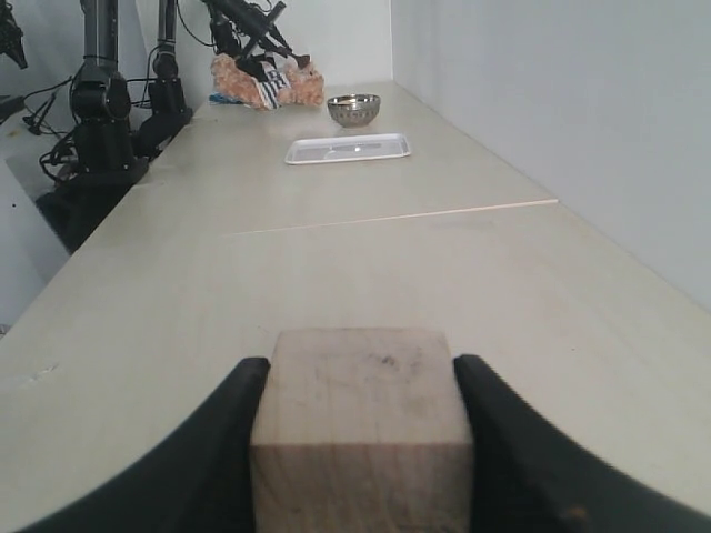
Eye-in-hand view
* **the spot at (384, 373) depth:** 106 millimetres
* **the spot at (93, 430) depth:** 445 millimetres
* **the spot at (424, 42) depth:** 1470 millimetres
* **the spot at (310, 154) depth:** 1160 millimetres
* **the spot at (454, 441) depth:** 83 millimetres
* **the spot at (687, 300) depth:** 552 millimetres
